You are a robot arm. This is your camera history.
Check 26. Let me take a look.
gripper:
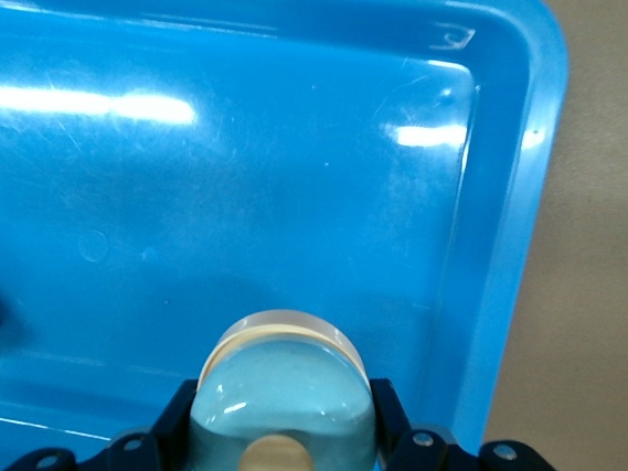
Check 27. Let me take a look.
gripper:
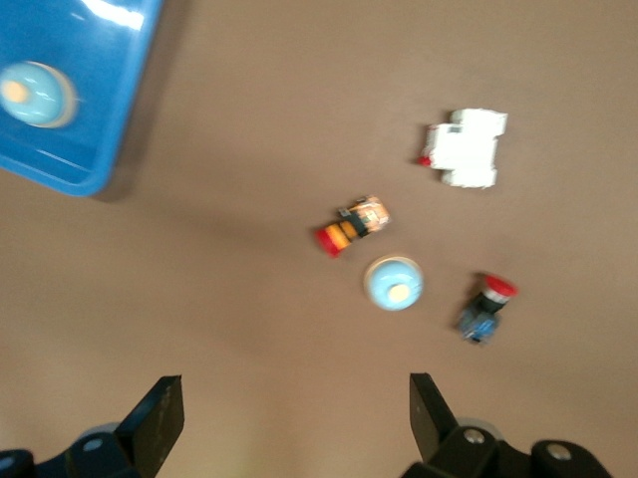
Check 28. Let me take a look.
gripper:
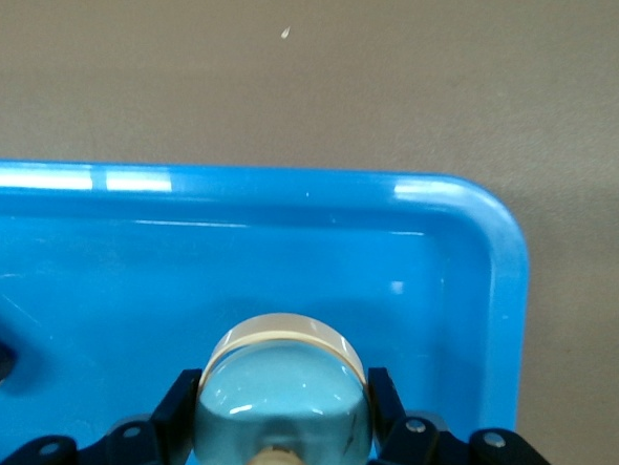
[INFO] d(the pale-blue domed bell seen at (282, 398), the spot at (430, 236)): 4 in.
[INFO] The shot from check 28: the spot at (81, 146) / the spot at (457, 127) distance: 7 in.
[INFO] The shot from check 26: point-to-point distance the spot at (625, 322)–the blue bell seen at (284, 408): 7 in.
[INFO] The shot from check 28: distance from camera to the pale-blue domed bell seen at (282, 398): 5 in.
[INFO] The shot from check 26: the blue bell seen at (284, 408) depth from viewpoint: 5 in.
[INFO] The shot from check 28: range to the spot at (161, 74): 7 in.
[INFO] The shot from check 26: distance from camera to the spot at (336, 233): 8 in.
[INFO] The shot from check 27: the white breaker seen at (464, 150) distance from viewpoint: 15 in.
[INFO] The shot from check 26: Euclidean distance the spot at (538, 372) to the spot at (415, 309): 3 in.
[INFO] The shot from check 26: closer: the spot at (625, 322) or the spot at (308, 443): The spot at (308, 443).
